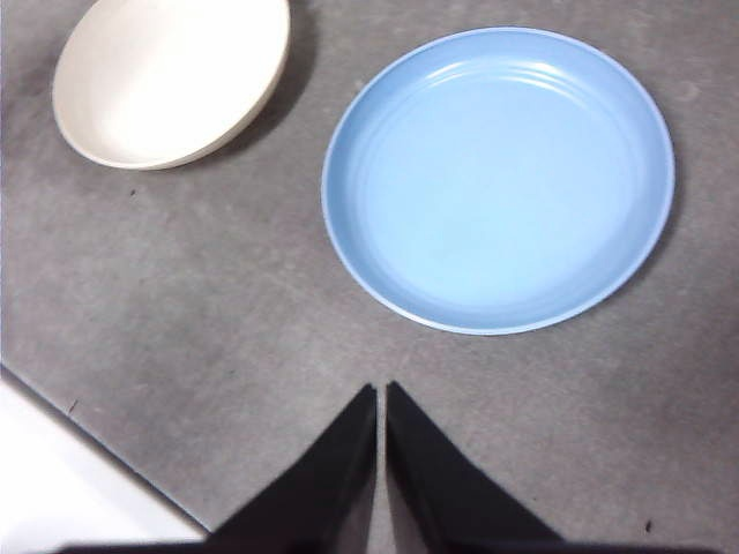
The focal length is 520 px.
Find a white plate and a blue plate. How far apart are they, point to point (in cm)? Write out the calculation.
White plate: at (172, 80), depth ≈ 41.4 cm
Blue plate: at (499, 180), depth ≈ 32.4 cm
Offset in the image plane ≈ 25.7 cm
Depth offset = 41.4 - 32.4 = 9.0 cm
Total distance = sqrt(offset in the image plane^2 + depth offset^2) = sqrt(25.7^2 + 9.0^2) = 27.2 cm
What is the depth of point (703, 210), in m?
0.294
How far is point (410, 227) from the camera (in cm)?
32.8
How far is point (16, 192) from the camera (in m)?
0.422
